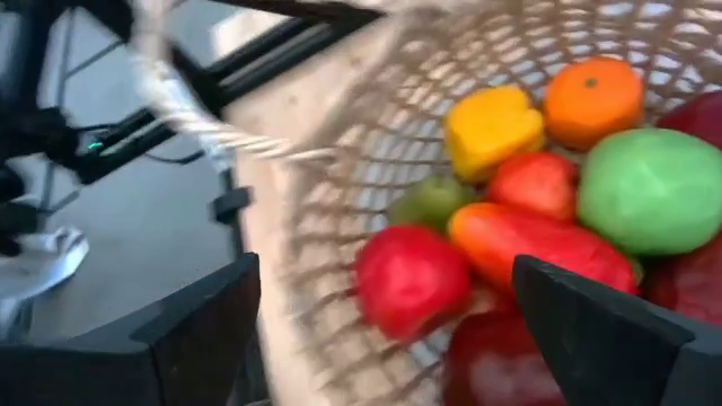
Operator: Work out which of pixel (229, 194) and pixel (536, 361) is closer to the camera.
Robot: Pixel (536, 361).
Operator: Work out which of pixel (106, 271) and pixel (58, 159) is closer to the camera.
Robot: Pixel (58, 159).
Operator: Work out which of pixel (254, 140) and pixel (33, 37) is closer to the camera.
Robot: Pixel (254, 140).
